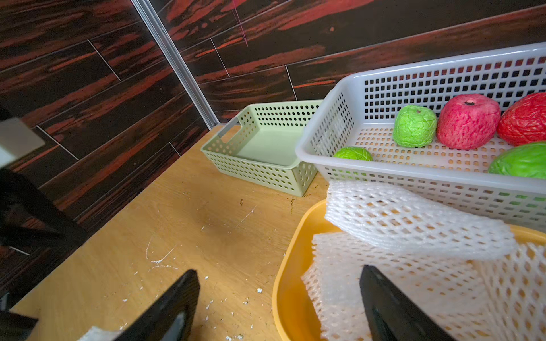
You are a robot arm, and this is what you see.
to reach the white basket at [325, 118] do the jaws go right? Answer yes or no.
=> yes
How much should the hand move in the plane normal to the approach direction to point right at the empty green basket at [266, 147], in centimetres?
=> 3.1 centimetres left, 9.9 centimetres down
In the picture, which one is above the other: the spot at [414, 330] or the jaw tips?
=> the jaw tips
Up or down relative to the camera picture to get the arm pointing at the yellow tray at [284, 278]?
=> down
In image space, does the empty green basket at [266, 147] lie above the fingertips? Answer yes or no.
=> yes
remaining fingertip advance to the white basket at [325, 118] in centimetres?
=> 29.4 centimetres
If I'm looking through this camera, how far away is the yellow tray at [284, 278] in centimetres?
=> 21.3 centimetres
